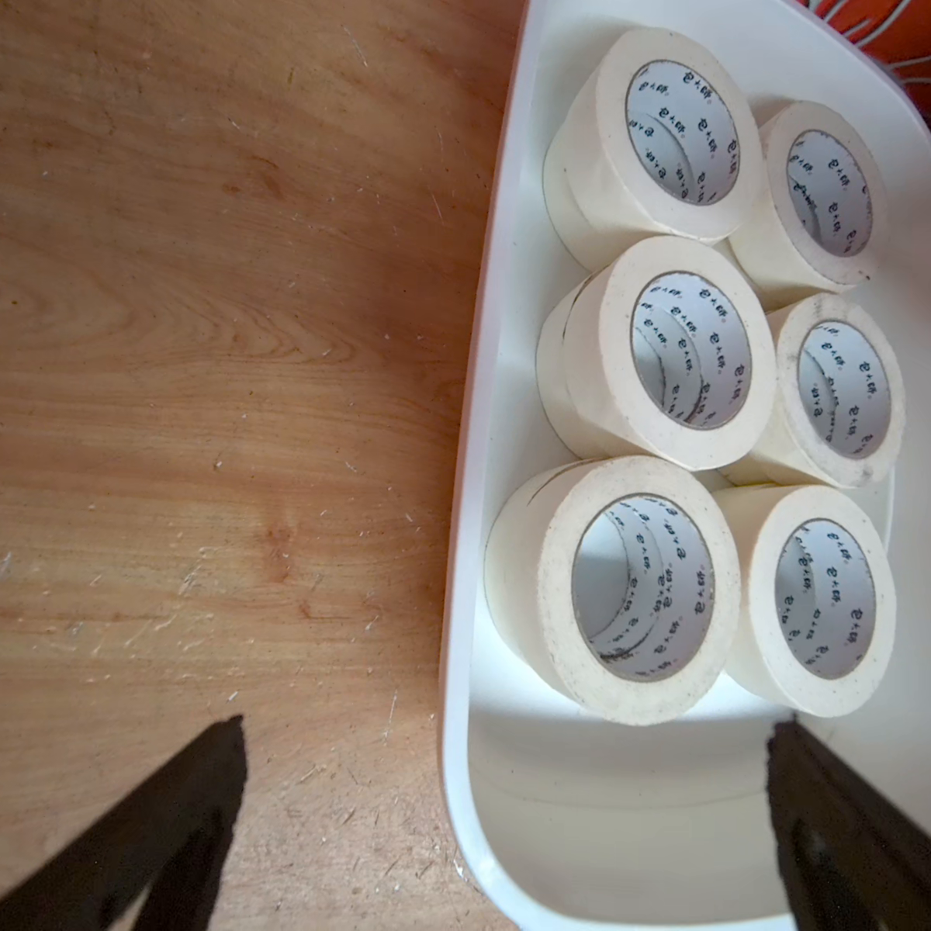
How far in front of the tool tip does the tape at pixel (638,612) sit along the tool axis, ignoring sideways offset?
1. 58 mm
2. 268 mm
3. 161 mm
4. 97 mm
3
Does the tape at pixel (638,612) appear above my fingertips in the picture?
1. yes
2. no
1
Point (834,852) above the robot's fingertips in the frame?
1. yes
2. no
2
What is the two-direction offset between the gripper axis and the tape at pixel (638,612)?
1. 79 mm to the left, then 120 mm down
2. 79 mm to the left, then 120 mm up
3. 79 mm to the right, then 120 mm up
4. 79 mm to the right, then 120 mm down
4
